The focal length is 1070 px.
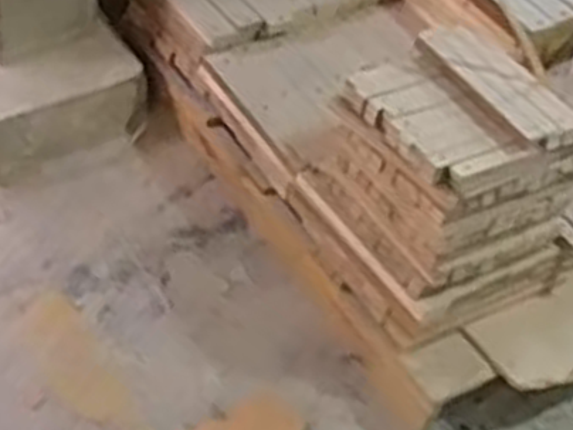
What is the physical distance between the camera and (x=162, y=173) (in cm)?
195.3

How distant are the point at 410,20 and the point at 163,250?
63.8 centimetres

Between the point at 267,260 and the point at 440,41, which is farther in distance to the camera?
the point at 267,260

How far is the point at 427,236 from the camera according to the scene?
1494 millimetres

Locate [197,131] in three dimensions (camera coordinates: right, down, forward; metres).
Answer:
(-0.166, -0.156, 1.988)

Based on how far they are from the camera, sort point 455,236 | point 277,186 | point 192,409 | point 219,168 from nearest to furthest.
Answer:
point 455,236
point 192,409
point 277,186
point 219,168

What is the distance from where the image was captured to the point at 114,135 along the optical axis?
1988mm

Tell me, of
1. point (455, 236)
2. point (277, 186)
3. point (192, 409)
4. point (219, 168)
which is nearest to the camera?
point (455, 236)

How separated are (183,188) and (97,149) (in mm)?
179

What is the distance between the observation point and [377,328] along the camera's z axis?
5.349 ft

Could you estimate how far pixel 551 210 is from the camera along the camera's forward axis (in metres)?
1.586

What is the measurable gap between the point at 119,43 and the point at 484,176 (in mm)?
856

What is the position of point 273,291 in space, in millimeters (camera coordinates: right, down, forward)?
(-25, 126, 1793)

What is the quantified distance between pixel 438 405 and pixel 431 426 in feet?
0.256

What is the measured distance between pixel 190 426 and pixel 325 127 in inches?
19.79

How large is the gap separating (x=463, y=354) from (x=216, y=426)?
37.7cm

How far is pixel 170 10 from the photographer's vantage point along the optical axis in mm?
1969

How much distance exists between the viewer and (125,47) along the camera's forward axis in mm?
2025

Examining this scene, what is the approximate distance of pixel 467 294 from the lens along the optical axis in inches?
62.84

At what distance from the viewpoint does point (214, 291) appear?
1781mm

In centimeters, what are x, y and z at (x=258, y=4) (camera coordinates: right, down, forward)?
(-5.1, -37.9, 192.8)

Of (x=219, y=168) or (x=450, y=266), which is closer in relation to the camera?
(x=450, y=266)

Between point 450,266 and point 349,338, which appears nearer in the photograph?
point 450,266
